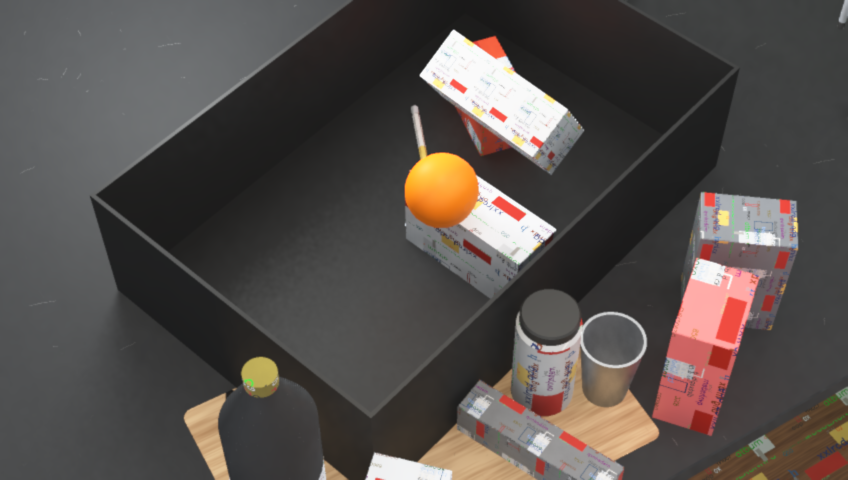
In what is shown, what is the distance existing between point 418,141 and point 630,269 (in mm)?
305

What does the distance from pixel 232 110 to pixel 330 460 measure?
407 mm

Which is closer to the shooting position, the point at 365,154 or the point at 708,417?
the point at 708,417

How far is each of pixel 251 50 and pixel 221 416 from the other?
72.6 cm

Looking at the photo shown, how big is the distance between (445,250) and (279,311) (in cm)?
19.8

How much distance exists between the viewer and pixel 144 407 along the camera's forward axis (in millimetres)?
1552

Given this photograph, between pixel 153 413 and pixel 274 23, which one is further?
pixel 274 23

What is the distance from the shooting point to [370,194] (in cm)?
172.3

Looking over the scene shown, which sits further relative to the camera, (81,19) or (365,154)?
(81,19)

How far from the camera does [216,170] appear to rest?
1.658 m

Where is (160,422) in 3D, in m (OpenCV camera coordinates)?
(-0.279, 0.193, 1.541)

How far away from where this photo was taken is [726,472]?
245.8cm

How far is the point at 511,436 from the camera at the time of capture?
1.473 meters

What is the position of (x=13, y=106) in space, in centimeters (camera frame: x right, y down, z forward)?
(-51.2, -16.7, 181.6)

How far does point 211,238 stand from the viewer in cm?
168.4

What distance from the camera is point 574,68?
1818mm

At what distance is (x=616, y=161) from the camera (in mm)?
1753
